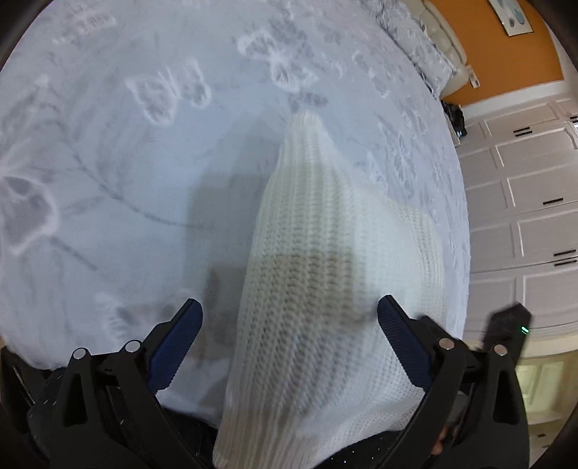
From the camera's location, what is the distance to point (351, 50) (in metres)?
0.342

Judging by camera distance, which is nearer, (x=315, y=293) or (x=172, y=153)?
(x=315, y=293)

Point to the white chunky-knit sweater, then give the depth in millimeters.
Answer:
[325,288], 103 millimeters

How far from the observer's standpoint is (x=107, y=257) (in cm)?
9.6

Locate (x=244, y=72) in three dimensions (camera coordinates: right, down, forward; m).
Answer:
(-0.043, -0.159, 0.173)

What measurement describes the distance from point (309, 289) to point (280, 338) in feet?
0.093

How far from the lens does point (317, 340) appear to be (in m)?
0.099

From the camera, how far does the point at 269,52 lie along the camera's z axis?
197 millimetres

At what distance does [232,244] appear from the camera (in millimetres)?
148

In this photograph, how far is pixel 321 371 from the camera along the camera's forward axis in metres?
0.097

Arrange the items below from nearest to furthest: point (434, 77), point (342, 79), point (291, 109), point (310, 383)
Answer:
point (310, 383)
point (291, 109)
point (342, 79)
point (434, 77)

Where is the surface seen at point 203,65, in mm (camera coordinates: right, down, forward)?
(-76, -152, 147)

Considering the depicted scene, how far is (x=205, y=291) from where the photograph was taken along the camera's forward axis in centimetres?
13.1

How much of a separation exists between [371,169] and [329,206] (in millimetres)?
189

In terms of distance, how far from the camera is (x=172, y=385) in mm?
105

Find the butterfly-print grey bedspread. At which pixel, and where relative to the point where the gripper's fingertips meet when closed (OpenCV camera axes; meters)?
(144,162), offset (-0.093, -0.081, -0.014)

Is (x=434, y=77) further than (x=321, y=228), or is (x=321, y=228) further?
(x=434, y=77)

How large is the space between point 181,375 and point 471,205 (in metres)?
1.981
